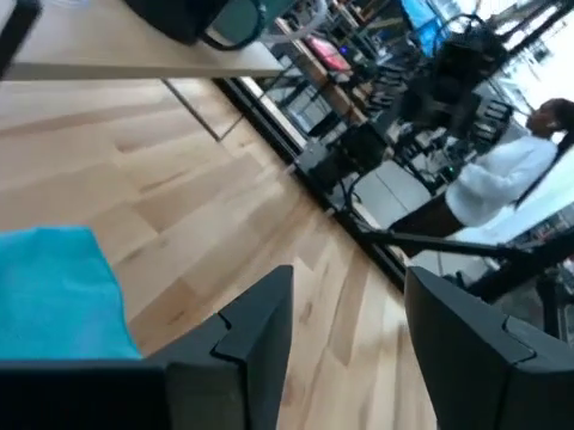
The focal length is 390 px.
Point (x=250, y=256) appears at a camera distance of four hundred seventy-nine millimetres.
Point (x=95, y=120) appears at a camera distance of four hundred thirty-two millimetres.
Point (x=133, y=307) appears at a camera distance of three hundred twenty-four millimetres.
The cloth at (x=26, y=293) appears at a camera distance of two hundred sixty-three millimetres.
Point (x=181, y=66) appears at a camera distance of three hundred nine millimetres.
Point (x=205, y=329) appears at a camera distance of seventy-one millimetres.
